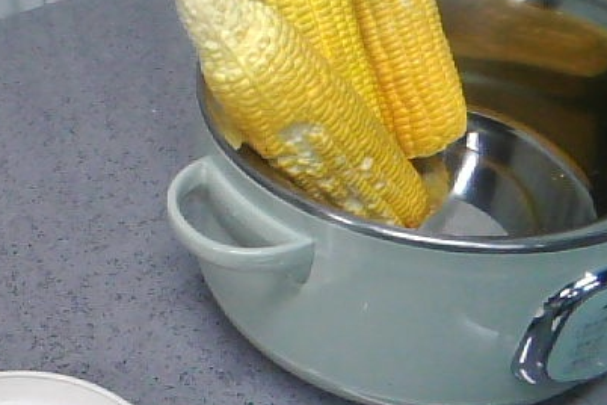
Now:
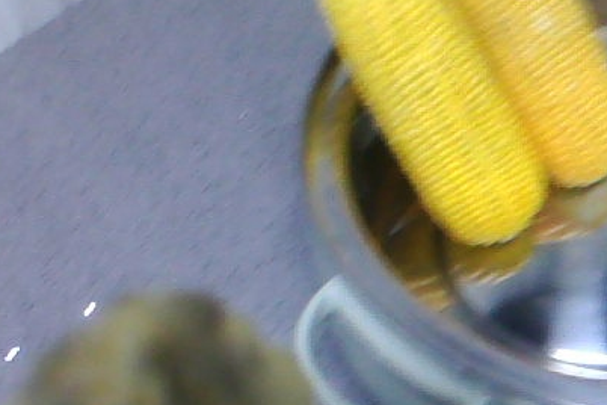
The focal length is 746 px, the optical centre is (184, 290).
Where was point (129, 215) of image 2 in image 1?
[33, 172]
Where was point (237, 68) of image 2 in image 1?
[156, 78]
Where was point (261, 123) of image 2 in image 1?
[169, 119]
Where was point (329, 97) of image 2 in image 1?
hidden
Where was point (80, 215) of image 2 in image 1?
out of view
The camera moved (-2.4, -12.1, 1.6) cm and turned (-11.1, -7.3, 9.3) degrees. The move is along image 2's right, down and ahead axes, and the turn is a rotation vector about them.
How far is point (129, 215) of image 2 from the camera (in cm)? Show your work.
Match in image 1: (33, 172)
Lens distortion: small
Corrected for the turn = (33, 172) rotated by (11.1, 7.3, -9.3) degrees = (96, 41)
Parallax in y = 41 - 215 = -174 px
Pixels from centre = 41 - 290 = -249 px
Depth = (focal length * move down - pixels from centre * move ahead) / parallax = (746 * (-12.1) - (-249) * 1.6) / (-174) = (-9026.6 - (-398.4)) / (-174) = -8628.2 / (-174) = 49.6 cm
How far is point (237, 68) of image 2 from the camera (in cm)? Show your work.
Match in image 1: (156, 78)
Lens distortion: small
Corrected for the turn = (156, 78) rotated by (11.1, 7.3, -9.3) degrees = (204, -89)
Parallax in y = -89 - 68 = -157 px
Pixels from centre = -89 - 290 = -379 px
Depth = (focal length * move down - pixels from centre * move ahead) / parallax = (746 * (-12.1) - (-379) * 1.6) / (-157) = (-9026.6 - (-606.4)) / (-157) = -8420.2 / (-157) = 53.6 cm
